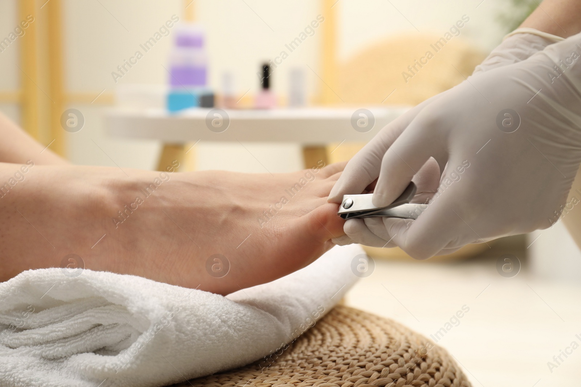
Along the viewing direction, how far away is the white table located at (249,127), in centimeters? Digits only.
103.3

Estimate how far from the lens the nail polish bottle located at (265,91) is. [centimeters] Digits only.
127.5

Length of the straight line joining the white table located at (249,127) and the nail polish bottle located at (265,91), in centimeters? Digits only.
25.6

how far away is the nail clipper from the camera in this shot
[centimeters] Digits only.
59.2

How far back from the lens is the spot at (270,205), in centimeters? Digits only.
68.9

